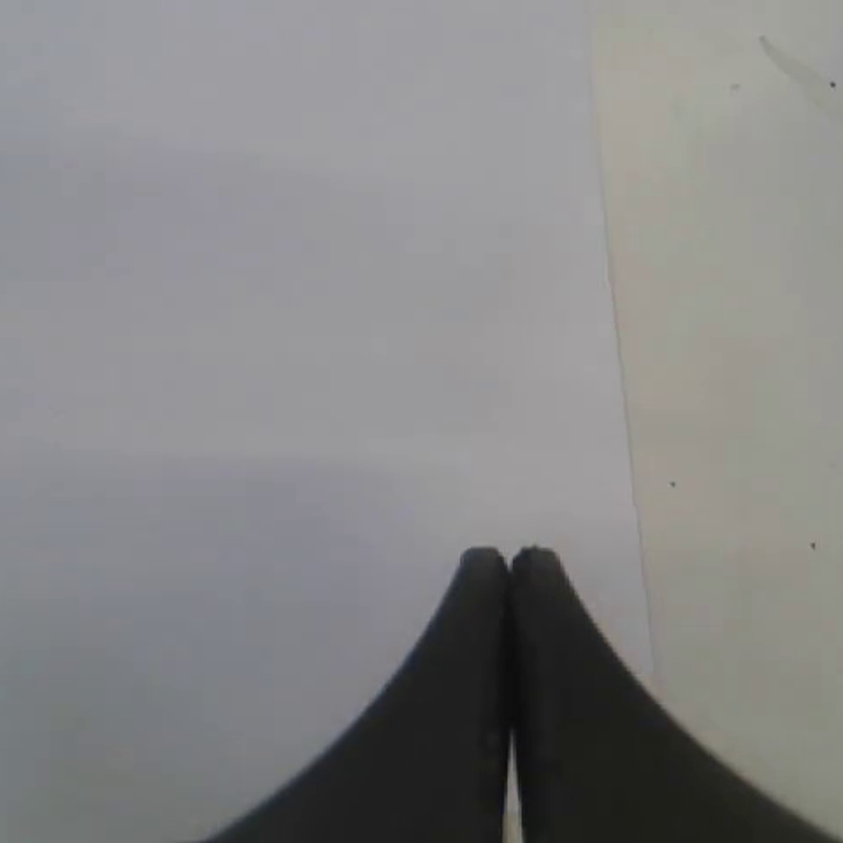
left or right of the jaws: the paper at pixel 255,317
Looks like left.

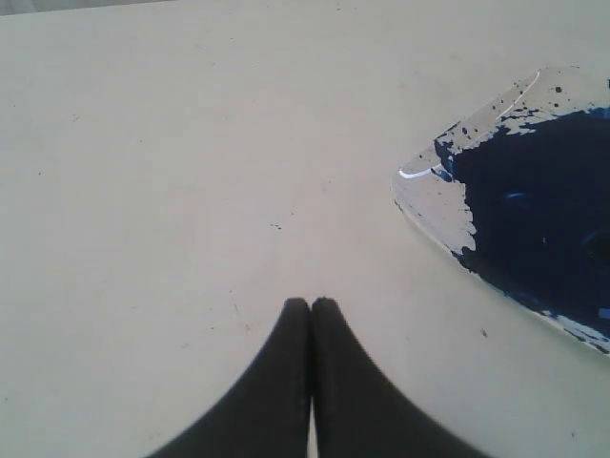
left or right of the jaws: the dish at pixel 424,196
Looks like right.

